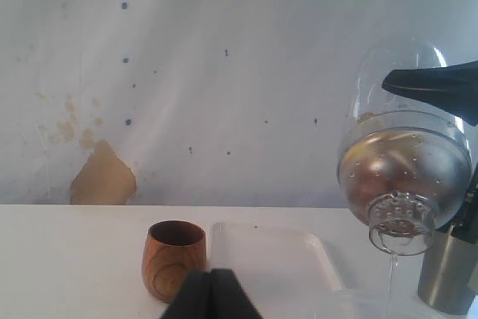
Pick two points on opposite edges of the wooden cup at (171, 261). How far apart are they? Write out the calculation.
Actual span ≈ 6.1 cm
Edge pixels: (143, 261), (205, 261)
Span in the image = 205 - 143 = 62 px
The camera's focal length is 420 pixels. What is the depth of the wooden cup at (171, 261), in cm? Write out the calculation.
Depth = focal length × actual span / span in the image = 420 × 6.1 / 62 = 41.3 cm
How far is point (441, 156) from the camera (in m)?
0.283
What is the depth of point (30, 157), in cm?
59.7
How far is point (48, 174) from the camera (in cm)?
61.1
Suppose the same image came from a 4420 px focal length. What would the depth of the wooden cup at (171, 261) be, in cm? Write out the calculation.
Depth = focal length × actual span / span in the image = 4420 × 6.1 / 62 = 434.9 cm
